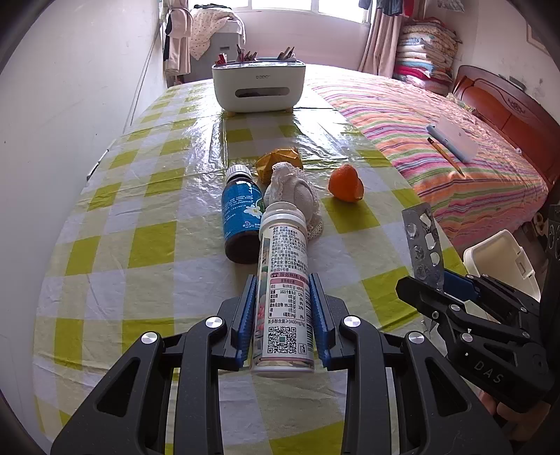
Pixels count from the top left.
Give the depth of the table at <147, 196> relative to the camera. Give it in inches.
9.9 in
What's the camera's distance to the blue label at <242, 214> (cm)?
18.0 cm
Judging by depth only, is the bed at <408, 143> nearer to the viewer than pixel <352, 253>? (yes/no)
no
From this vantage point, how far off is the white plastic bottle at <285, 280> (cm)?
10.2 cm
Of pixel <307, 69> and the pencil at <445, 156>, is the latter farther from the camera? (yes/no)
no
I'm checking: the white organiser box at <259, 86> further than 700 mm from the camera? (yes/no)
no
